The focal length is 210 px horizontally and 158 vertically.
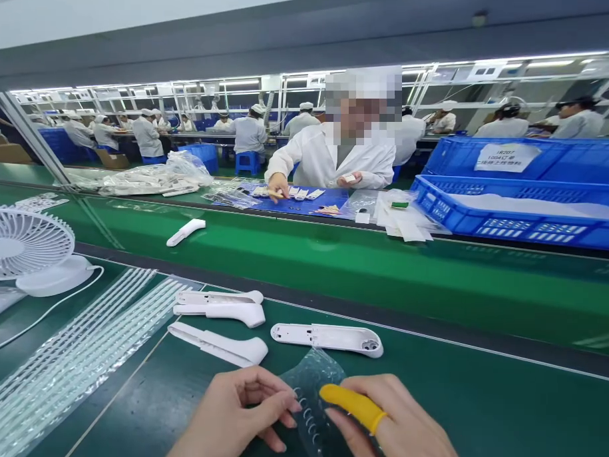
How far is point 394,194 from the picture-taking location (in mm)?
801

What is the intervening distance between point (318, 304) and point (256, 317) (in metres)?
0.110

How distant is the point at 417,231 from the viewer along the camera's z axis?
2.016 feet

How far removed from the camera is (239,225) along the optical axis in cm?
59.0

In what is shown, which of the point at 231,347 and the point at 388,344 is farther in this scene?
the point at 388,344

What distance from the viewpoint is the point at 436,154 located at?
1781mm

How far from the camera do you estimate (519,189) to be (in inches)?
36.52

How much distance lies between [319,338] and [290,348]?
0.145 ft

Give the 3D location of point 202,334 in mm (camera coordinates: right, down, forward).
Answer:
(-140, 193, 260)

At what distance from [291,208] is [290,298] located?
0.427 metres

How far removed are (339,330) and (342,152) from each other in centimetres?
88.6

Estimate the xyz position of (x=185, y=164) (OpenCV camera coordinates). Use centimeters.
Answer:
(-46.8, -33.9, 72.2)

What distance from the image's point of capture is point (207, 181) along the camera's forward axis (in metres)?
0.850

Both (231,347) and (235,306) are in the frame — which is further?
(235,306)

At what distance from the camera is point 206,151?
2.846 m

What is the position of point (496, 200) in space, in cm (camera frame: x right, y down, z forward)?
(66.9, -13.5, 91.6)

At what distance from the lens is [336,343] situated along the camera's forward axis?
303 mm

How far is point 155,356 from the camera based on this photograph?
244mm

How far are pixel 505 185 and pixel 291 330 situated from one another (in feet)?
3.397

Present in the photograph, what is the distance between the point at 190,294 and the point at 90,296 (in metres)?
0.194
